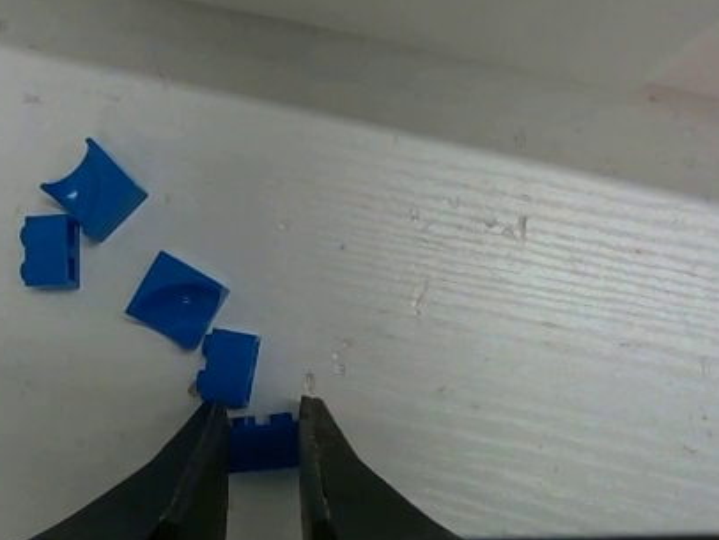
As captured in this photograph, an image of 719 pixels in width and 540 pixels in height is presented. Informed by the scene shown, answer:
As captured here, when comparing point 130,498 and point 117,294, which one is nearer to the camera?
point 130,498

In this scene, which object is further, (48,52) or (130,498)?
(48,52)

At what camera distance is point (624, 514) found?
0.488 ft

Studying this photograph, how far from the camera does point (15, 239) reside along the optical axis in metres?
0.156

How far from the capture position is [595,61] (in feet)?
0.478

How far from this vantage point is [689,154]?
6.27 inches

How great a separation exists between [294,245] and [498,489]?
6.9 cm

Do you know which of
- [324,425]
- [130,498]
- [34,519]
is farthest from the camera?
[34,519]

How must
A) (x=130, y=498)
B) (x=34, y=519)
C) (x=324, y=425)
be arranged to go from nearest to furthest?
(x=130, y=498) < (x=324, y=425) < (x=34, y=519)

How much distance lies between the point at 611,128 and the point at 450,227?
41mm

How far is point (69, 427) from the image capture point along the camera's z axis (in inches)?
5.91

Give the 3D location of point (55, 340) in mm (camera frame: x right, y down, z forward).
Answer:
(-69, 16, 153)

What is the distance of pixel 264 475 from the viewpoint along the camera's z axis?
0.489 ft

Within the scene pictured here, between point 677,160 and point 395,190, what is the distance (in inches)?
2.38

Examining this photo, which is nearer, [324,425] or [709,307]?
[324,425]

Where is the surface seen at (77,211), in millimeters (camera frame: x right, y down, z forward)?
(-63, -13, 152)

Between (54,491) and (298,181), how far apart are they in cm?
8.9

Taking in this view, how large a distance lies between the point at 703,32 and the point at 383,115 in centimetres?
6.3

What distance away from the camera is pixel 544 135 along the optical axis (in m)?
0.160

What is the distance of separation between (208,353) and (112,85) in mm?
67

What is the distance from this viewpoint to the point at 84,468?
0.149 m

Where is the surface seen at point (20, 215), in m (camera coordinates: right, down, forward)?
(-0.079, -0.013, 0.157)

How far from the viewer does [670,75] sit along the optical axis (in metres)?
0.148
